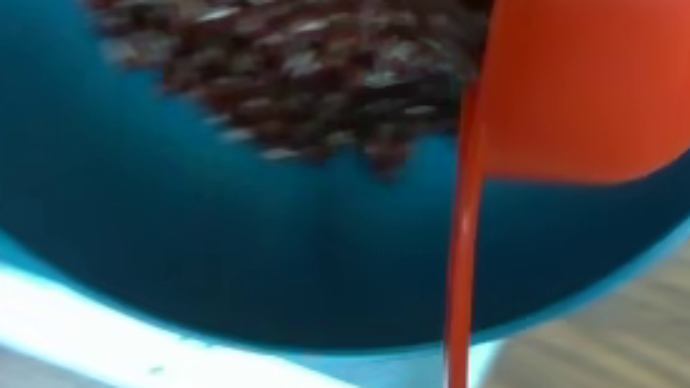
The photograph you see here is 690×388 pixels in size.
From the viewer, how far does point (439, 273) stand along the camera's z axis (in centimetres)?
15.3

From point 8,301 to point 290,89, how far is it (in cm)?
10.7

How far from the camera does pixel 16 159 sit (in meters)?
0.15

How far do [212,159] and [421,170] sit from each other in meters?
0.04

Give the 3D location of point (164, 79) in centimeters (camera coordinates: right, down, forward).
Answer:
(-3.6, -2.4, 17.7)

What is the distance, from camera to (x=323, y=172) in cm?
18.1

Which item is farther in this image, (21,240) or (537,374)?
(537,374)

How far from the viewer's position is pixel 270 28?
17.4cm

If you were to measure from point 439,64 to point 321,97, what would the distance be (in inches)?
1.04

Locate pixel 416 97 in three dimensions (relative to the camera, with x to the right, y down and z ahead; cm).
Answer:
(1.6, -2.1, 17.7)

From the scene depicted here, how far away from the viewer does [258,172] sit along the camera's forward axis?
6.96 inches

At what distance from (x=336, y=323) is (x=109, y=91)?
0.225 ft

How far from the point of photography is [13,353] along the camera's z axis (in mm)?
254

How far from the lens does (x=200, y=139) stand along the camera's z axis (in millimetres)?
176

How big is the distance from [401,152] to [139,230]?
0.06 m

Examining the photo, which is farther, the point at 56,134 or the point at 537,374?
the point at 537,374

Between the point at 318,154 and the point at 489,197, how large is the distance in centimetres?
4.0

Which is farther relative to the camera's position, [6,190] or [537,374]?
[537,374]

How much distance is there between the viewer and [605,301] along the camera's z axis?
9.27 inches

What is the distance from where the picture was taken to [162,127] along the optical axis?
0.17m

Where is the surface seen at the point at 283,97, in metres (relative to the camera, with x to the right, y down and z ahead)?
(-0.012, -0.021, 0.179)
